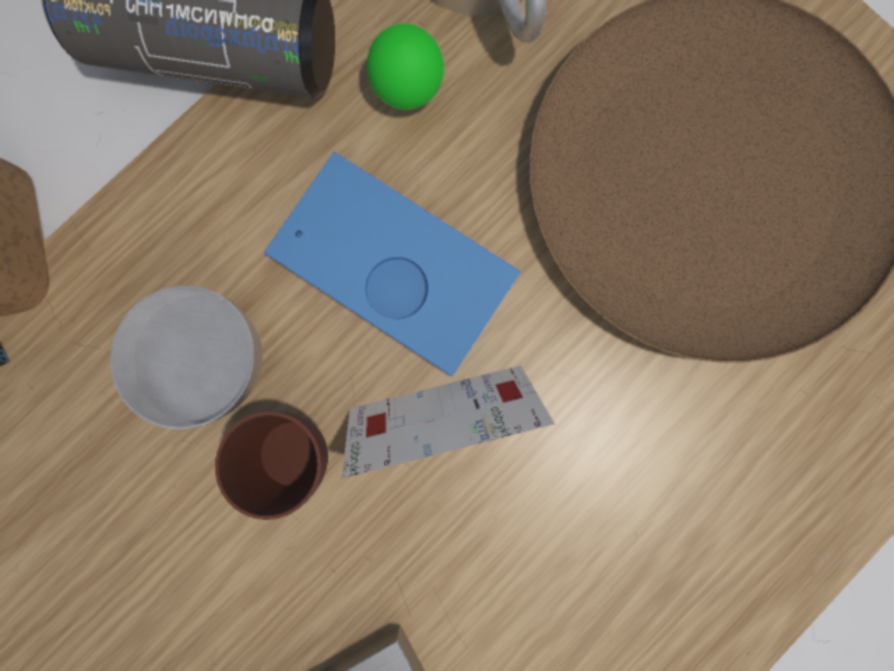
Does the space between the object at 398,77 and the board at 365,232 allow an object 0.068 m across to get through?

no

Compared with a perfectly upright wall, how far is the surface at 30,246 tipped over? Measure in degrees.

0°

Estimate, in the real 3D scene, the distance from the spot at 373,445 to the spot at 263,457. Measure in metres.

0.073 m

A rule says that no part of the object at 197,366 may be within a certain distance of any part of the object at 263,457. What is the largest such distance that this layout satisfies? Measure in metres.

0.014 m

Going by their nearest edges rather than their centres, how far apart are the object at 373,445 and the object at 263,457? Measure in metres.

0.010 m

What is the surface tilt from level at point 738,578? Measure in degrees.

0°

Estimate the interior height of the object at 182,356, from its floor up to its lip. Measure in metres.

0.016 m

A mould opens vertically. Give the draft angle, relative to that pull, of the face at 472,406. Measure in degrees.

26°

